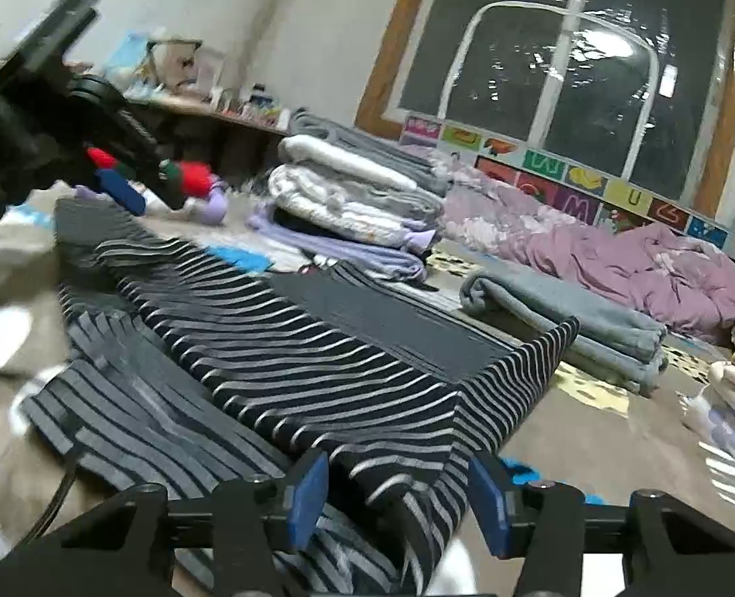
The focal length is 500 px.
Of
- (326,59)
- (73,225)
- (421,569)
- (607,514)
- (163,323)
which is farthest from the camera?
(326,59)

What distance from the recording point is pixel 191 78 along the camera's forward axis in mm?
1901

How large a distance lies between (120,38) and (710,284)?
2272mm

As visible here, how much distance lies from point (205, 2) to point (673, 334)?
223.4 centimetres

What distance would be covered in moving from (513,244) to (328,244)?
3.098 ft

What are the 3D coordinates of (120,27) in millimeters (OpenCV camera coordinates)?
(-976, -1083, 1583)

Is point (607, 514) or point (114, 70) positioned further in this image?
point (114, 70)

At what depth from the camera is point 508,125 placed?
6.017 feet

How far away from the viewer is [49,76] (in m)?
0.24

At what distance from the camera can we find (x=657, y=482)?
11.11 inches

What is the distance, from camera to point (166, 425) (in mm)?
198

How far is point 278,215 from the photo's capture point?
720 millimetres

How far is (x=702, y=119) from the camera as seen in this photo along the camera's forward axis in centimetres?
153.9

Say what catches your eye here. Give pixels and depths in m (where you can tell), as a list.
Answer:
- striped garment (297,352)
- folded towel (605,320): 0.537 m
- bed cover (592,446): 0.315 m
- crumpled quilt (618,252): 1.490 m
- window (565,50)

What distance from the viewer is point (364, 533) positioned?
0.545 feet

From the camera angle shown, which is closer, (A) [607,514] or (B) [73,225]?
(A) [607,514]

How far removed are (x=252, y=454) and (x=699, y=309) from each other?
142.6 centimetres

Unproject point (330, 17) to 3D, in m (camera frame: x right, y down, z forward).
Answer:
(-0.190, -1.333, 2.099)
